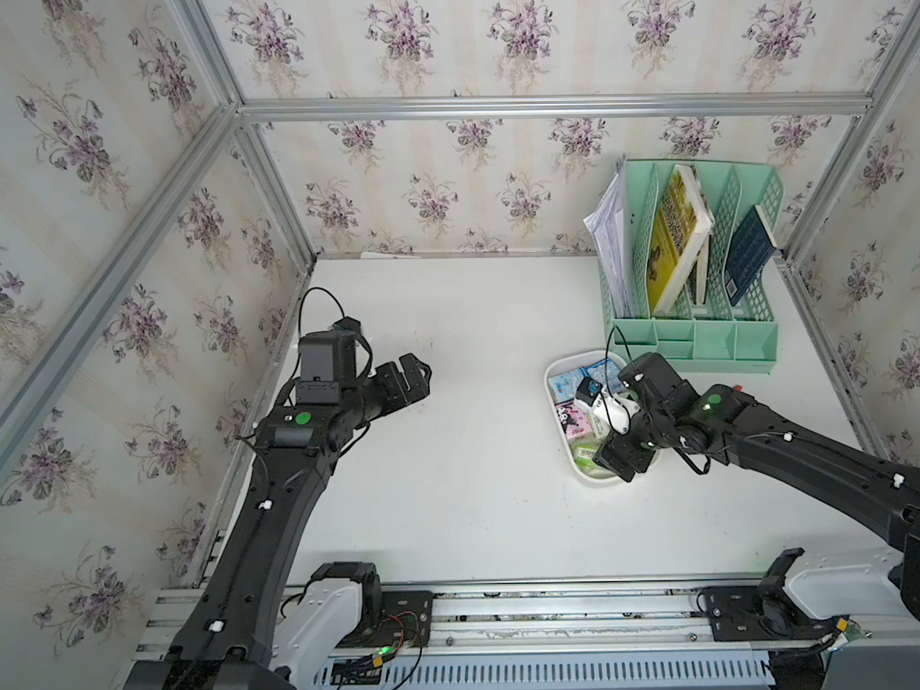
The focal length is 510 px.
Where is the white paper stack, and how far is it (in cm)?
(607, 221), 87.9 cm
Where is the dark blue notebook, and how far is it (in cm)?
(752, 246), 106.1 cm
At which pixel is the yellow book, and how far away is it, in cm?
(683, 220), 96.1 cm
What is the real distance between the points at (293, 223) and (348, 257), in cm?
14.7
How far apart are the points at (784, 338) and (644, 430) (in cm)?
55.0
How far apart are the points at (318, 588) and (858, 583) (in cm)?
61.1
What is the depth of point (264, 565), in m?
0.43
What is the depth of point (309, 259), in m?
1.25
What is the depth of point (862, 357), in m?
1.04
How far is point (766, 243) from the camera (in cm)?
101.4
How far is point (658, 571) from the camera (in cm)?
79.2
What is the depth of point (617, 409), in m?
0.73
